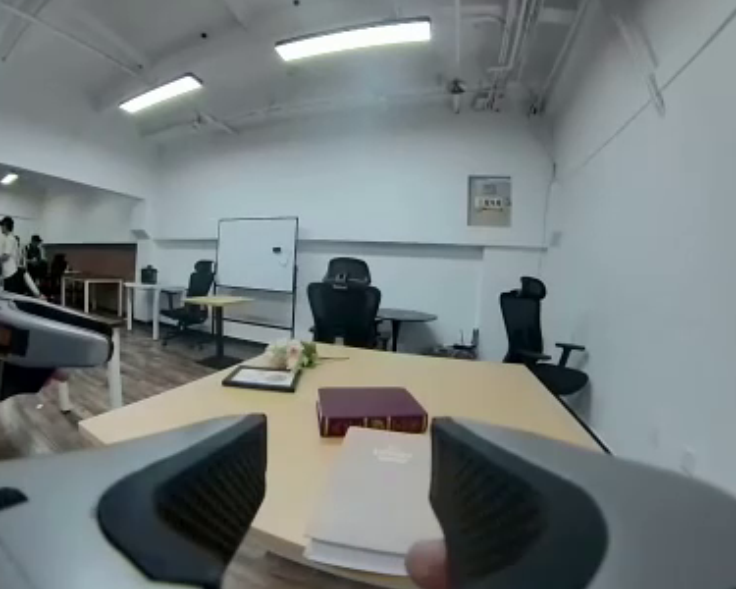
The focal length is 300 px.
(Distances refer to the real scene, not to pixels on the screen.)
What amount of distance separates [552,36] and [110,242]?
6.911 meters

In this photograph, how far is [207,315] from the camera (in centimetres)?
358.6

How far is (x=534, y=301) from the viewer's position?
87.53 inches

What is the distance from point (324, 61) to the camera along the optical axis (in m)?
2.522

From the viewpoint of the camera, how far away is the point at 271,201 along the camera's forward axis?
3.466m

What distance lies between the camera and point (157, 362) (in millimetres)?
2667

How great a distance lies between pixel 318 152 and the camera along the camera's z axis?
129.38 inches

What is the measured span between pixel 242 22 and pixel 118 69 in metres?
1.922

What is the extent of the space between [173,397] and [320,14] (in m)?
2.972

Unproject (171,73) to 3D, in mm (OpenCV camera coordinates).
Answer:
(-2181, -2478, 2407)

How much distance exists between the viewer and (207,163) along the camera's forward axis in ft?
12.128

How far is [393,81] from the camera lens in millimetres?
2684

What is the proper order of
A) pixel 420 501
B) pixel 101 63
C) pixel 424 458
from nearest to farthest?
pixel 420 501, pixel 424 458, pixel 101 63

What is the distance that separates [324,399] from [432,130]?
10.506ft

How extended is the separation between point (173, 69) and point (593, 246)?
171.46 inches

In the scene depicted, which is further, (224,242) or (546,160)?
(224,242)

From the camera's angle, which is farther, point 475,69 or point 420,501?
point 475,69

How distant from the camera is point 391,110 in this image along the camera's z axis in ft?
10.016

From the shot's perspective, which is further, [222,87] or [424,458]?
[222,87]

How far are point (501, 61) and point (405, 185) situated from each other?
1537 millimetres

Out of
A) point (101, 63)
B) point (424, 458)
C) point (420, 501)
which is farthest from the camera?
point (101, 63)

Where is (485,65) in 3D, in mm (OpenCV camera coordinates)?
(1186, -2194, 2334)

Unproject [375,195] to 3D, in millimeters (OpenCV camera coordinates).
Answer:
(96, -1093, 3159)
